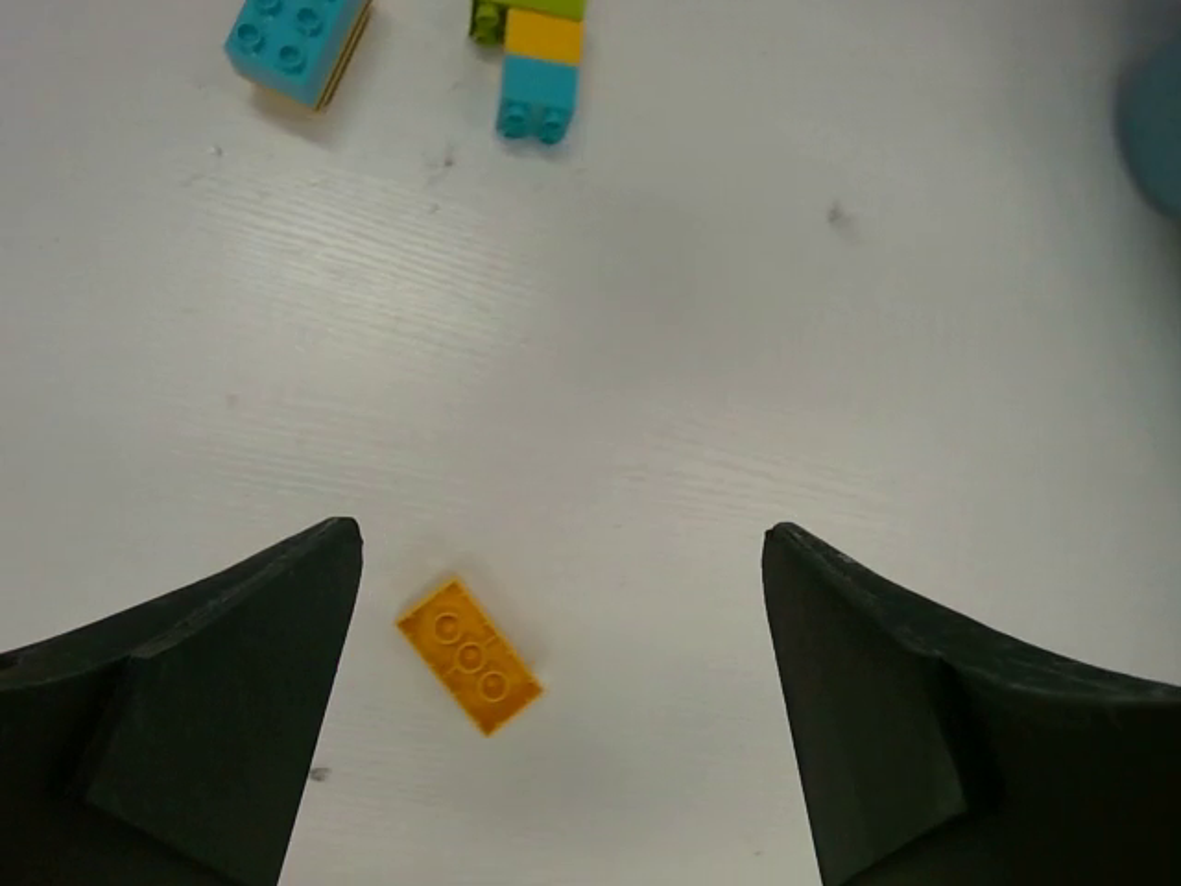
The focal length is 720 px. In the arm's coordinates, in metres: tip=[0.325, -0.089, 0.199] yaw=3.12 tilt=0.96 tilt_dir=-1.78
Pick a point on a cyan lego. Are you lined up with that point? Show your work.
Cyan lego: at (539, 91)
Where the gripper would land, going straight down: (470, 514)
Error right in the image ≈ 0.022 m
Error up in the image ≈ 0.175 m
Image right, in the arm's axes = (cos(yaw), sin(yaw)) = (cos(3.12), sin(3.12)) = (-1.000, 0.022)
Image up, in the arm's axes = (-sin(yaw), cos(yaw)) = (-0.022, -1.000)
Move = error right * image right + error up * image up = 0.022 * (-1.000, 0.022) + 0.175 * (-0.022, -1.000) = (-0.026, -0.175) m
Target = tip + move = (0.325, -0.089) + (-0.026, -0.175) = (0.299, -0.264) m
Distance to move = sqrt((-0.026)^2 + (-0.175)^2) = 0.177 m
Lined up (within 0.02 m)? 0.177 >= 0.02, so no
